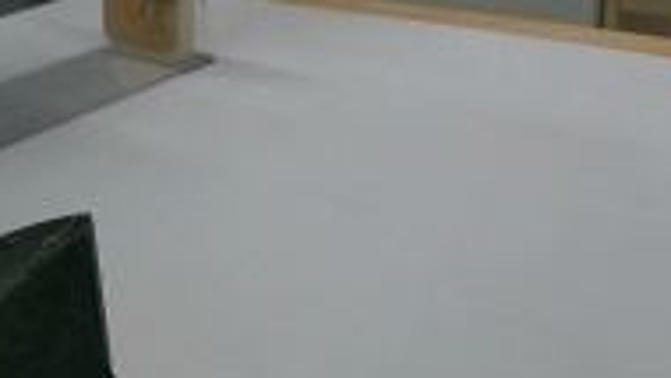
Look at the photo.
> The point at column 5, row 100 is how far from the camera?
~399 mm
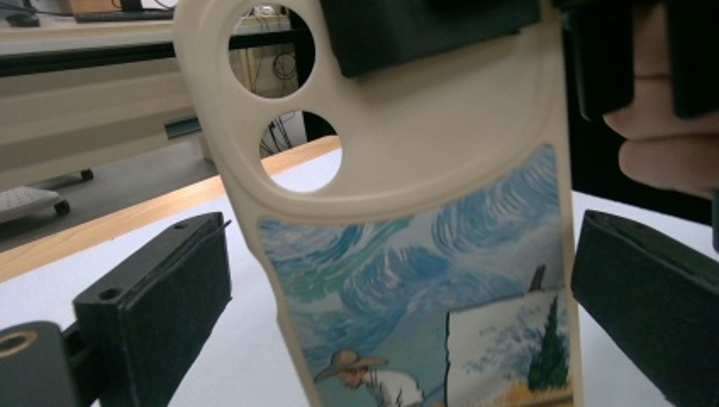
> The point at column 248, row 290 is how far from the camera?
~296 mm
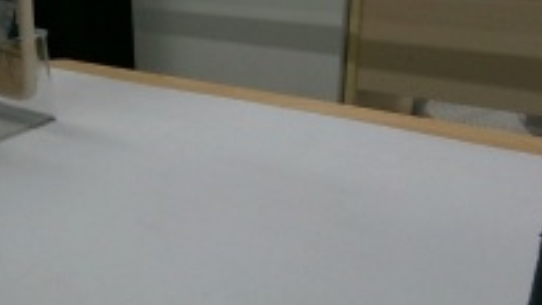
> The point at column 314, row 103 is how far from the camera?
~575 mm
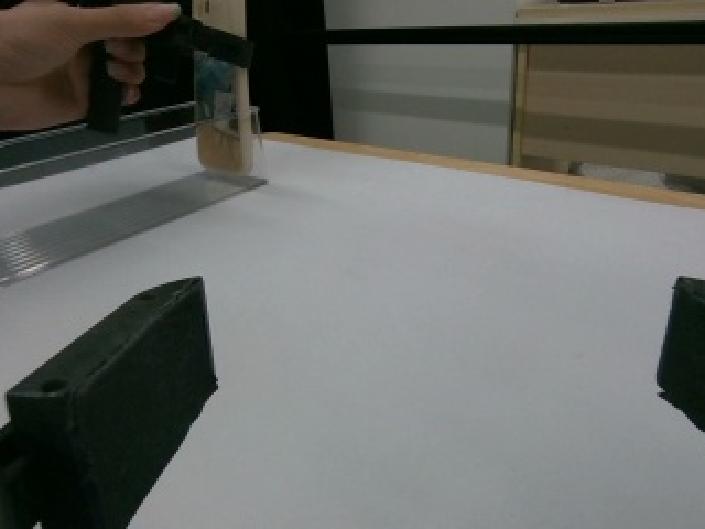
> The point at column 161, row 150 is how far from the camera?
~400 mm
